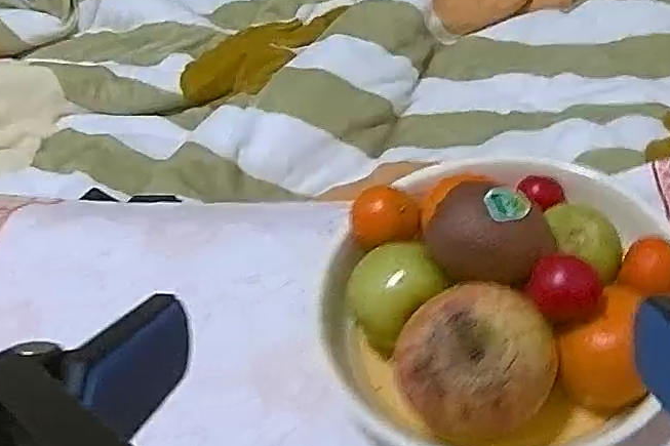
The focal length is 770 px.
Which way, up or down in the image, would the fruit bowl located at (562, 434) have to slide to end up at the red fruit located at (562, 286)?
Up
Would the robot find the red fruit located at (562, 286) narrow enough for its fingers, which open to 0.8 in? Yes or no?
No
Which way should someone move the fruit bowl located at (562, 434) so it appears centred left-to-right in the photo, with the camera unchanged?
Left
